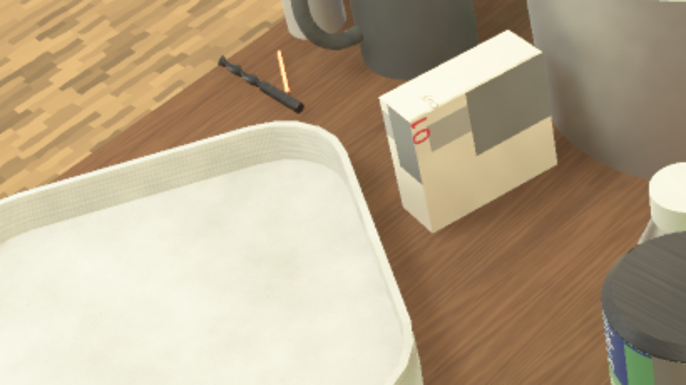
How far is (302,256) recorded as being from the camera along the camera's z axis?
76.7 centimetres

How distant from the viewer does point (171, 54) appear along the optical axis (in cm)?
209.1

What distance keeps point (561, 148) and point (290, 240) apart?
0.155m

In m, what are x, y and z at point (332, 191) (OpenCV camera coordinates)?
(-0.006, 0.000, 0.803)

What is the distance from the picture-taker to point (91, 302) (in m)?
0.770

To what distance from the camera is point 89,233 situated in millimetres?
814

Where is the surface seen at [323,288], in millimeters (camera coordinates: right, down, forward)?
(-10, 49, 745)

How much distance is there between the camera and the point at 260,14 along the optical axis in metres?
2.127

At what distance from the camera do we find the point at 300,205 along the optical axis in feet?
2.621

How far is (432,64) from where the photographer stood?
2.842ft

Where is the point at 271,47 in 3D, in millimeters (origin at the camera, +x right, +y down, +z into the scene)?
(-45, -92, 928)

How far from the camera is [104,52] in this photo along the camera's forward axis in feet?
6.985

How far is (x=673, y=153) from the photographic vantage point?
747 mm
